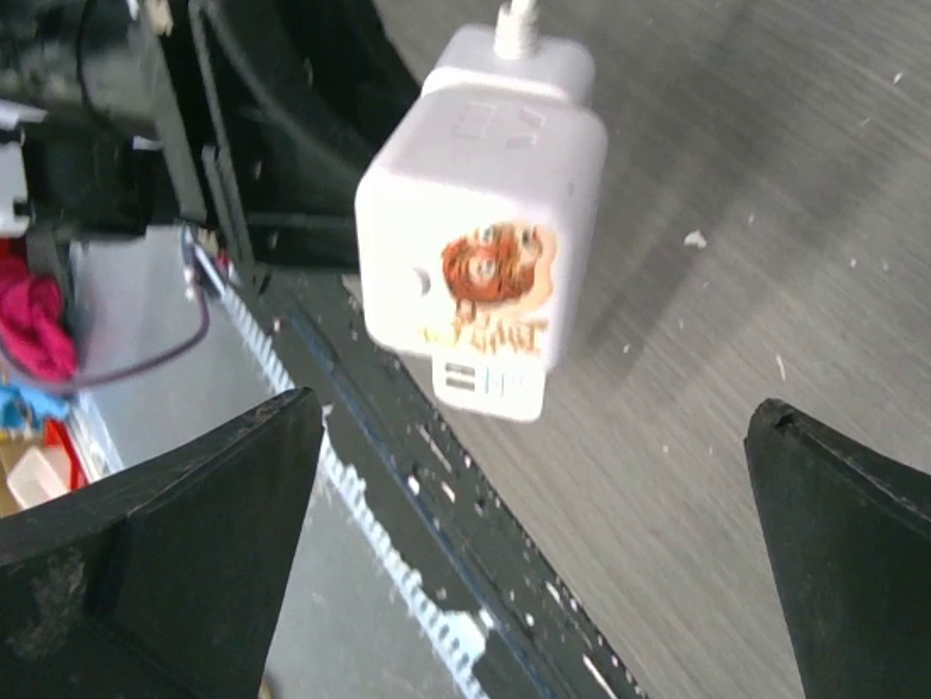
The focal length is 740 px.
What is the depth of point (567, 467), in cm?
38.1
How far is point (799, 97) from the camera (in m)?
0.280
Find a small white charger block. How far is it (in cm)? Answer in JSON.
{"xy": [477, 197], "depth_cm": 17.3}
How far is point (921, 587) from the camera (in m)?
0.078
